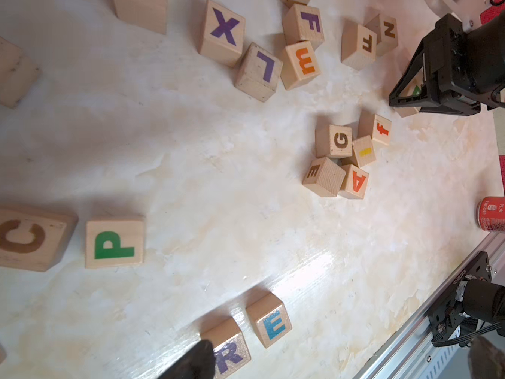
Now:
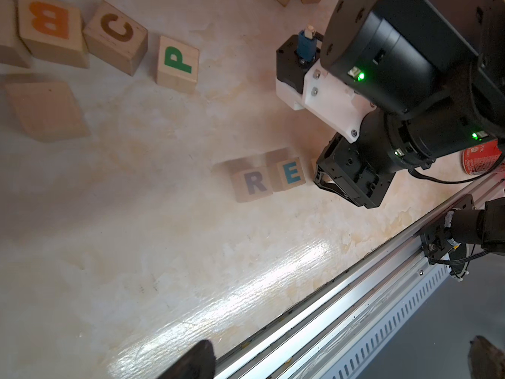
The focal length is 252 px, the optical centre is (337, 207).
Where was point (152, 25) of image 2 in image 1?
[83, 184]
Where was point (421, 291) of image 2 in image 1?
[428, 376]
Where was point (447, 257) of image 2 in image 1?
[456, 333]
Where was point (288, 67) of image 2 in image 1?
moved
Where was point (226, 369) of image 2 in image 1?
out of view
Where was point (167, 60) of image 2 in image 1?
[99, 251]
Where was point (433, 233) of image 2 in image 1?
[443, 311]
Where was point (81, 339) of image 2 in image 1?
out of view
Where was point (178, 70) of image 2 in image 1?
[116, 257]
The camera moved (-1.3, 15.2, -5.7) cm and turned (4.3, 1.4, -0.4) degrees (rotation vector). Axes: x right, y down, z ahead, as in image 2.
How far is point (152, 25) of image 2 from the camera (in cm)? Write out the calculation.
In image 1: (83, 184)
Lens distortion: small, but non-square pixels can throw off triangulation
Estimated depth: about 22.9 cm
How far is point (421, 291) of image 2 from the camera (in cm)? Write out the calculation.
In image 1: (428, 376)
Lens distortion: small, but non-square pixels can throw off triangulation
Estimated depth: about 45.7 cm
